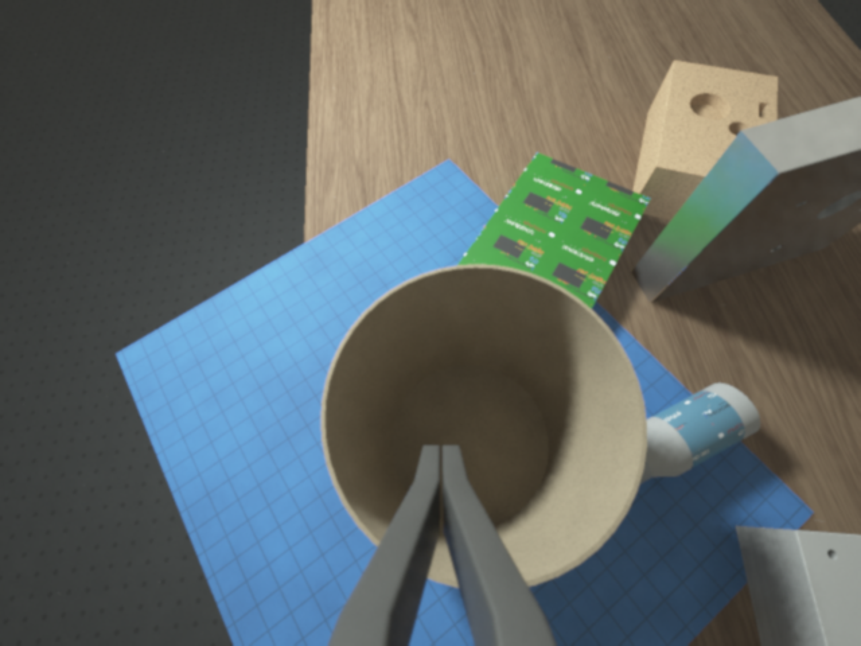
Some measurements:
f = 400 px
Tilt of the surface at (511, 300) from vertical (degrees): 5
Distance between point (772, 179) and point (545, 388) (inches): 7.9
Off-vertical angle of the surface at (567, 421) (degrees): 8
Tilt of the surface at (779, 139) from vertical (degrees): 90
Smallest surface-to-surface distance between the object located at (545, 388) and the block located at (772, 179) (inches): 5.4
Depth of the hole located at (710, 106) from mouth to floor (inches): 0.5
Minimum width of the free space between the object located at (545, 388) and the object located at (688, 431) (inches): 1.6
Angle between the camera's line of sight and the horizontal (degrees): 66
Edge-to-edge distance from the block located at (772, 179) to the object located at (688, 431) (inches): 3.6
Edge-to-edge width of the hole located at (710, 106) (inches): 1.6
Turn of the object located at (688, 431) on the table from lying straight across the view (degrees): 25
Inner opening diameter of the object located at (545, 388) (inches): 6.6
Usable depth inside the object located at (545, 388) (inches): 5.7
